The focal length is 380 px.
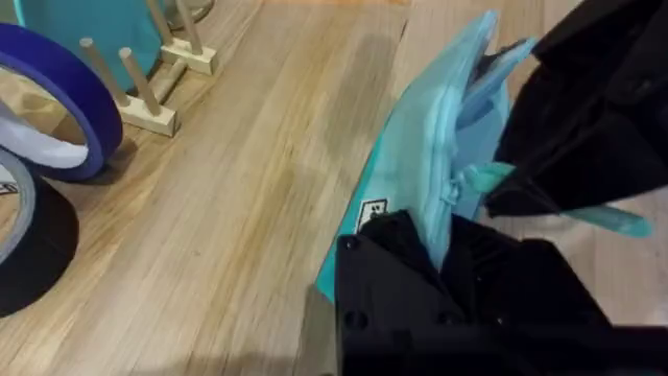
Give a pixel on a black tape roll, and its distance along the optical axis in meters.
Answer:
(21, 245), 0.202 meters

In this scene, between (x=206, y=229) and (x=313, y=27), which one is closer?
(x=206, y=229)

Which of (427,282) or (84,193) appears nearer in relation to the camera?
(427,282)

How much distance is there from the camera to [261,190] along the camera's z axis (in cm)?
27.8

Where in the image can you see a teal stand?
(85, 21)

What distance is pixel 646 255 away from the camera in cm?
28.2

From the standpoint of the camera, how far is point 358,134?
308 mm

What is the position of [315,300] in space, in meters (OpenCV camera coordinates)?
(-0.010, 0.070, 0.247)

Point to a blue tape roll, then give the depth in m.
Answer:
[60, 95], 0.204 m

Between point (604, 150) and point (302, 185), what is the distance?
0.672ft

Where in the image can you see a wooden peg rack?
(157, 99)

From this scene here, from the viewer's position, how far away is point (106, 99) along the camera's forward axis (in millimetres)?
226

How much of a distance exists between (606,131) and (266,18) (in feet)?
1.07

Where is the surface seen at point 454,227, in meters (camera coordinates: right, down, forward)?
(0.057, 0.016, 0.177)

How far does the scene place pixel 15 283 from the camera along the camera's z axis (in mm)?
210

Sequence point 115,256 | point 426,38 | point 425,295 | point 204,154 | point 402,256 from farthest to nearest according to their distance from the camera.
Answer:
point 426,38
point 204,154
point 115,256
point 402,256
point 425,295

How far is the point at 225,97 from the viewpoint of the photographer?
0.31 metres

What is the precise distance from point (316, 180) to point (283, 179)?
2.5cm

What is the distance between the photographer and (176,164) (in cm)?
28.1

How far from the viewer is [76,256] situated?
245 millimetres

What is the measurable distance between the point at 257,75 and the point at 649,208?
33.6 centimetres
